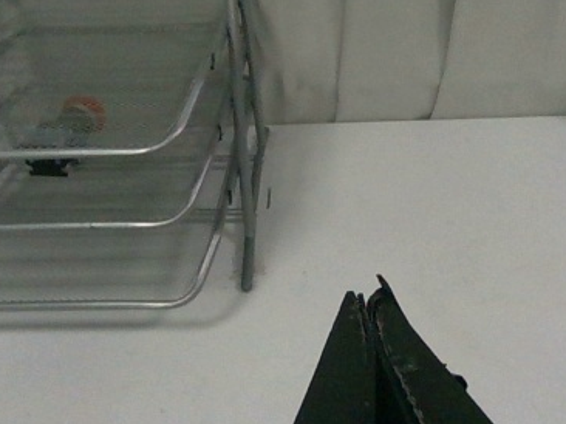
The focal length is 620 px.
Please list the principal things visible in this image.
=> Mesh rack, white surface, pale backdrop, dark gripper
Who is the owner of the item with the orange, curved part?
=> The photo does not indicate who owns that item.
How far back from the lens is the desk at (537, 297)?
=> Its depth is about 48.3 cm.
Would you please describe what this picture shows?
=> The picture shows a tiered metal mesh rack standing on a white surface before a pale panelled backdrop, with the dark tips of a gripper at the lower edge.
Need to know the nearer one: the point at (463, 44) or the point at (314, 322).
=> Should be the point at (314, 322).
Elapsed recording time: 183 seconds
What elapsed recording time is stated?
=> 183 seconds
